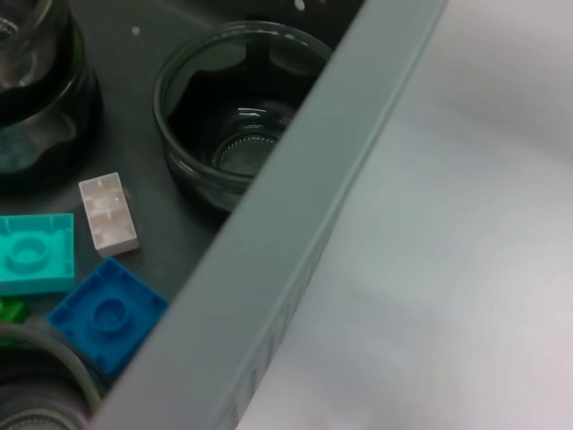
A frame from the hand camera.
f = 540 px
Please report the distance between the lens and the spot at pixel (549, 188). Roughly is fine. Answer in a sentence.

From the lens, the spot at pixel (549, 188) is about 10in away.

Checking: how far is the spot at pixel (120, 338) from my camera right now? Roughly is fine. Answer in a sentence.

The z-distance from the camera to the spot at pixel (120, 338) is 8in.

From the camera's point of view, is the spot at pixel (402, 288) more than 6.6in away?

Yep

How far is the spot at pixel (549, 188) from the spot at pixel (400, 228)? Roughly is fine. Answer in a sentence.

The distance of the spot at pixel (549, 188) from the spot at pixel (400, 228) is about 3in.

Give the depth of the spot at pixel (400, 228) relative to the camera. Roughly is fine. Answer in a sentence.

The camera depth at the spot at pixel (400, 228) is 9in.

